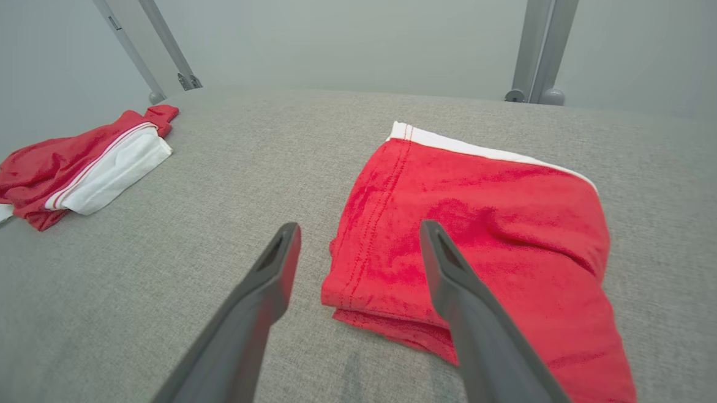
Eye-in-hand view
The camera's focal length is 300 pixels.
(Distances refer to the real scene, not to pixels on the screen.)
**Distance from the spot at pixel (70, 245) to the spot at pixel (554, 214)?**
17.5 inches.

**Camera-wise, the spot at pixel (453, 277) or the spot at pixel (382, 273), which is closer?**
The spot at pixel (453, 277).

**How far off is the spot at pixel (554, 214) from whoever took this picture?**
7.1 inches.

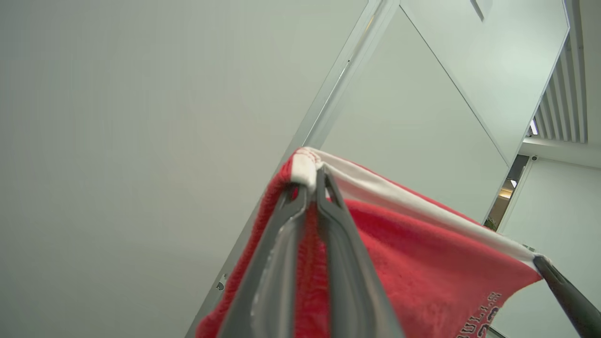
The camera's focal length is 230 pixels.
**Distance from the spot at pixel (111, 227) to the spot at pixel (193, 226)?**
5.0 inches.

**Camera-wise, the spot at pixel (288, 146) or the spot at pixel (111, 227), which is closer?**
The spot at pixel (111, 227).

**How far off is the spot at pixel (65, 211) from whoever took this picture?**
13.1 inches.

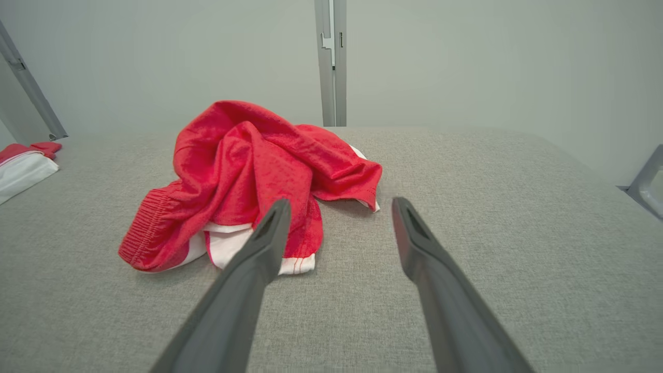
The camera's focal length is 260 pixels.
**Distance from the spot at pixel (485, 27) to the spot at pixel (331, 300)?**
29.4 inches.

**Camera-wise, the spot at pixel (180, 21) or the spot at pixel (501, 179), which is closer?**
The spot at pixel (501, 179).

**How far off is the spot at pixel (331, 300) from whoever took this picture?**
8.1 inches.

